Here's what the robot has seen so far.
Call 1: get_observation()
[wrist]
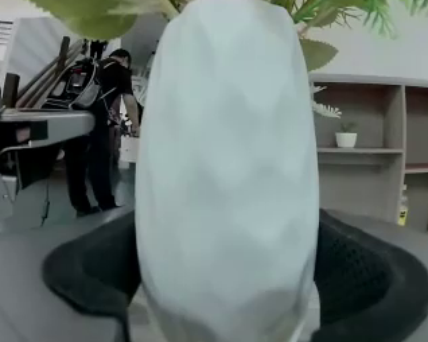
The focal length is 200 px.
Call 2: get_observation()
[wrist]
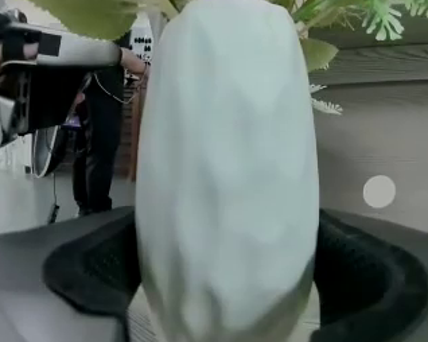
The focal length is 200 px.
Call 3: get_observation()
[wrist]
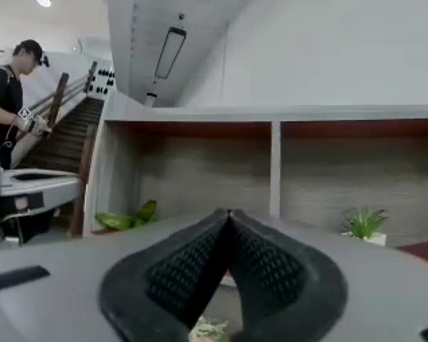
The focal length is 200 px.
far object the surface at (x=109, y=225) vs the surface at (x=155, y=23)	the surface at (x=155, y=23)
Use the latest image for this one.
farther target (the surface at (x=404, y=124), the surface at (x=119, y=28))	the surface at (x=119, y=28)
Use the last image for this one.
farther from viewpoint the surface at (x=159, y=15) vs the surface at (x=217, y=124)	the surface at (x=159, y=15)
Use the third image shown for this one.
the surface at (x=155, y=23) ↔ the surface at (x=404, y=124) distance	265.5 cm
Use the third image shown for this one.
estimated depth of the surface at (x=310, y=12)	80.4 cm
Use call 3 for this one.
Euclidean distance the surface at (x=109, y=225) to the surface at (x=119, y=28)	250.2 cm
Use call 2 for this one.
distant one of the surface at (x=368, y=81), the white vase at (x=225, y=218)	the surface at (x=368, y=81)
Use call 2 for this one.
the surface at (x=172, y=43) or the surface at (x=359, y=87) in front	the surface at (x=172, y=43)
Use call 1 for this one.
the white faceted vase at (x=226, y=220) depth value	6.0 cm
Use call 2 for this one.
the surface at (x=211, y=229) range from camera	6.1 cm
